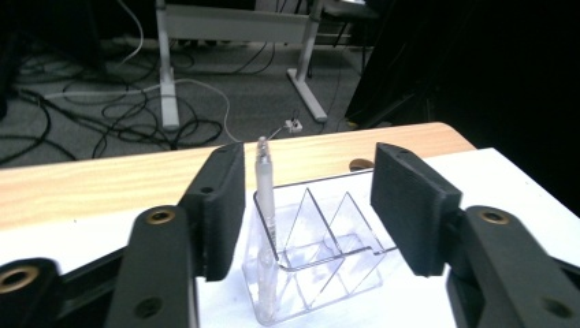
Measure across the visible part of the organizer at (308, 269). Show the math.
Real span ≈ 11.2 cm
Edges: (242, 266), (369, 225)
Span in the image = √((369 − 242)² + (266 − 225)²) = 133 px
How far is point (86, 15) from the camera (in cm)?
108.9
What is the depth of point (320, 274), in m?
0.188
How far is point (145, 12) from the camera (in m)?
1.608
